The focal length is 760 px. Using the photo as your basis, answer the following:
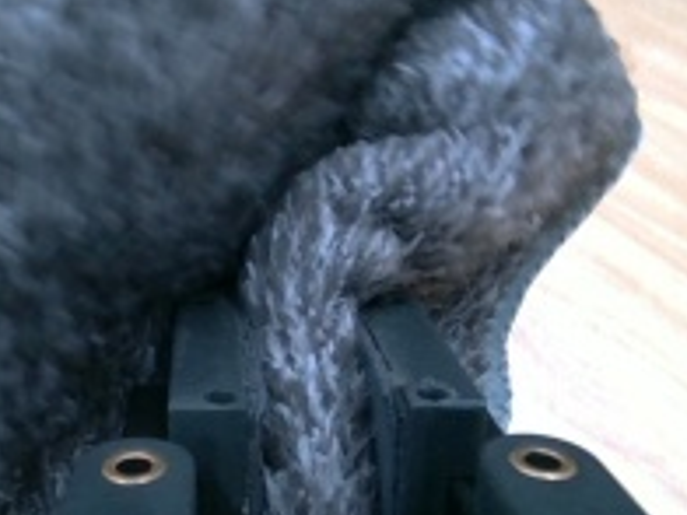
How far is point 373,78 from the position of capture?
0.295 ft

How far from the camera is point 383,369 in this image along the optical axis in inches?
3.18

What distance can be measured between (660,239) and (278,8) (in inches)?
9.81

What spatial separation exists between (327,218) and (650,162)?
0.902 ft

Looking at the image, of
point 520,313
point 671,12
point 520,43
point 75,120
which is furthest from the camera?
point 671,12

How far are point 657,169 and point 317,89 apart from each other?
0.275 meters

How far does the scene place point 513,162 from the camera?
0.094 metres

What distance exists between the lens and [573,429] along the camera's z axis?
0.232 m

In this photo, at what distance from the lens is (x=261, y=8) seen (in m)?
0.077

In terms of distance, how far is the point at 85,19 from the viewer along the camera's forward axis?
2.81 inches

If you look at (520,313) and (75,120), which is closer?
(75,120)

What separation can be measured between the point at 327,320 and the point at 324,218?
0.012m

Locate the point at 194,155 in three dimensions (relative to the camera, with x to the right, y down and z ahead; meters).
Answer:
(-0.016, -0.011, 0.079)

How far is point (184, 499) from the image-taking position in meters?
0.063

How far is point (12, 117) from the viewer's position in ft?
0.234

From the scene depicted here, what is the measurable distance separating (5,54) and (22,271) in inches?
0.85

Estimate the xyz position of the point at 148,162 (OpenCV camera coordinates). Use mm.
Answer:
(-20, -10, 76)

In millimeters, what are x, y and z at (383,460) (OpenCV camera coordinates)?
(4, 21, 80)

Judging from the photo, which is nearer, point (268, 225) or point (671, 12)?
point (268, 225)

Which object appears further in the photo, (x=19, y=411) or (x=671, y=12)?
(x=671, y=12)

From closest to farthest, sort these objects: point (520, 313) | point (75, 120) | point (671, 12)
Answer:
point (75, 120) < point (520, 313) < point (671, 12)

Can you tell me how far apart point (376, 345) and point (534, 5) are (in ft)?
0.149

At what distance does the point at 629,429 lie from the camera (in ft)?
0.764
